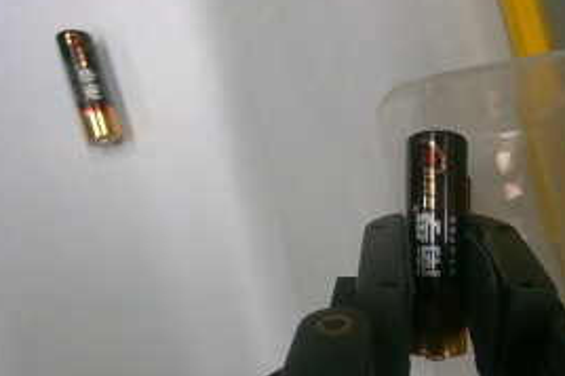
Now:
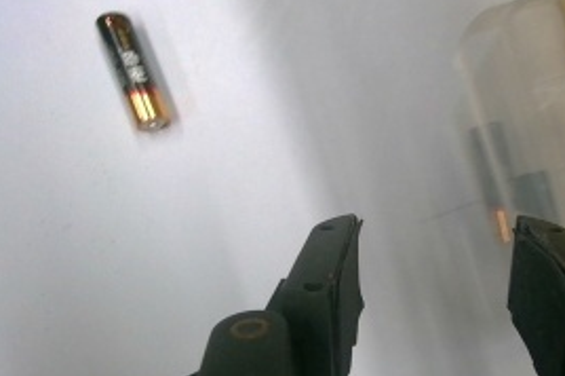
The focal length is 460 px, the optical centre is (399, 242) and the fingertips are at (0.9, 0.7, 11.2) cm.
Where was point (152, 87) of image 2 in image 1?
[107, 105]
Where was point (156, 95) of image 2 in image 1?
[109, 113]
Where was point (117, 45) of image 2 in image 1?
[74, 62]
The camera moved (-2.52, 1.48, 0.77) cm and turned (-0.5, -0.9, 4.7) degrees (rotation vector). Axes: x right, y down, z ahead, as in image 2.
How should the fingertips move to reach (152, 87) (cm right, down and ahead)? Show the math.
Match in image 1: (107, 105)
Lens distortion: small
Corrected for the turn = (107, 105) rotated by (0.5, 0.9, -4.7) degrees = (106, 126)
Shift in x = 106 − 152 = -46 px
Pixels from centre = 106 − 399 = -293 px
Depth = (focal length × move right − pixels from centre × move ahead) ÷ shift = (460 × (-2.52) − (-293) × 0.77) ÷ (-46) = (-1159.2 − (-225.61)) ÷ (-46) = -933.59 ÷ (-46) = 20.3 cm
Right of the camera = (x − centre x) × depth ÷ focal length = (152 − 399) × 20.3 ÷ 460 = -10.9 cm
Down from the camera = (y − centre y) × depth ÷ focal length = (87 − 242) × 20.3 ÷ 460 = -6.8 cm
Offset = (right, down, depth) − fingertips = (-10.9, -6.8, 20.3) − (0.9, 0.7, 11.2) = (-11.8, -7.5, 9.1) cm
Between the fingers? no
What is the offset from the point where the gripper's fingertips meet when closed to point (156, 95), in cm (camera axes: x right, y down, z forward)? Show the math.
Match in image 1: (109, 113)
Lens distortion: small
Corrected for the turn = (109, 113) rotated by (0.5, 0.9, -4.7) degrees = (109, 134)
Shift in x = 109 − 156 = -47 px
Pixels from centre = 109 − 399 = -290 px
Depth = (focal length × move right − pixels from centre × move ahead) ÷ shift = (460 × (-2.52) − (-290) × 0.77) ÷ (-47) = (-1159.2 − (-223.3)) ÷ (-47) = -935.9 ÷ (-47) = 19.9 cm
Right of the camera = (x − centre x) × depth ÷ focal length = (156 − 399) × 19.9 ÷ 460 = -10.5 cm
Down from the camera = (y − centre y) × depth ÷ focal length = (95 − 242) × 19.9 ÷ 460 = -6.4 cm
Offset = (right, down, depth) − fingertips = (-10.5, -6.4, 19.9) − (0.9, 0.7, 11.2) = (-11.4, -7.1, 8.7) cm
Between the fingers? no
